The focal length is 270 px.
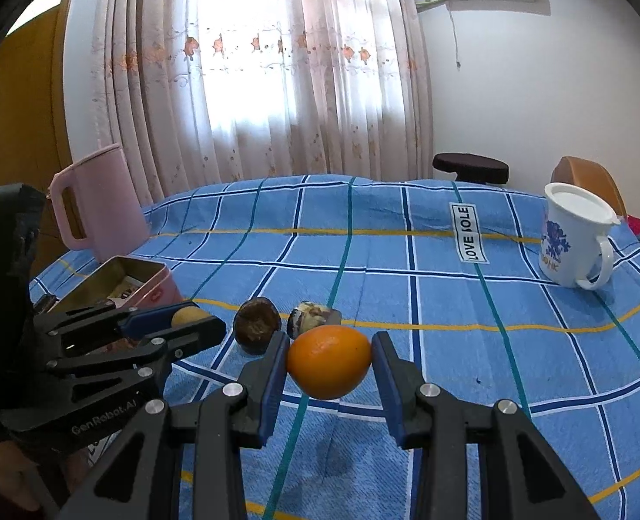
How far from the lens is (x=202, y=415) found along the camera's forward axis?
0.206ft

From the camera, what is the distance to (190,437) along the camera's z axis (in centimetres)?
6.1

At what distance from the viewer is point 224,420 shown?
0.062 m

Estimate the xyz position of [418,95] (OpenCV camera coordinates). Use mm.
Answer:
(811, -1400, 1830)

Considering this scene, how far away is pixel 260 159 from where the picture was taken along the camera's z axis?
48.86 inches

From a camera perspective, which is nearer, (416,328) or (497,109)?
(416,328)

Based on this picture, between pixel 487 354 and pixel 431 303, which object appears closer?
pixel 487 354

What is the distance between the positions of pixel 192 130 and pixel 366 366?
119.4 cm

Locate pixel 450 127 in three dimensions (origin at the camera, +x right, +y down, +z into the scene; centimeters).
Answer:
(115.4, -120.3, 197.6)

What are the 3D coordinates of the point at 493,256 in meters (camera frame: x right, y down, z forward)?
(0.210, -0.007, 0.275)

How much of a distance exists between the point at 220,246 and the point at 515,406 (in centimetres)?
38.8

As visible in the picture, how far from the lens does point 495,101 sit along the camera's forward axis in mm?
1583

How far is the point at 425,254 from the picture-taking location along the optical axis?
0.960ft

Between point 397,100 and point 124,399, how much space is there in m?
2.175

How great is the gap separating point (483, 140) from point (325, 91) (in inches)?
58.21

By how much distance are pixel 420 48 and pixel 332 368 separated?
2539mm

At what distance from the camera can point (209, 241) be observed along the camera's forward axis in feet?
1.312

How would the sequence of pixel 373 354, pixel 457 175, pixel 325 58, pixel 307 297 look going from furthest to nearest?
pixel 457 175 → pixel 325 58 → pixel 307 297 → pixel 373 354

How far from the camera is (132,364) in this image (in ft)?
0.305

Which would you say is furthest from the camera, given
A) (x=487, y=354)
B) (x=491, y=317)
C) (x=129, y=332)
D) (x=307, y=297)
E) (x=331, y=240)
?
(x=331, y=240)

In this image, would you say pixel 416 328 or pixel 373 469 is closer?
pixel 373 469

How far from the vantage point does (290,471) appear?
115 mm

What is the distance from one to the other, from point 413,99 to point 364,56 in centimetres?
62.4
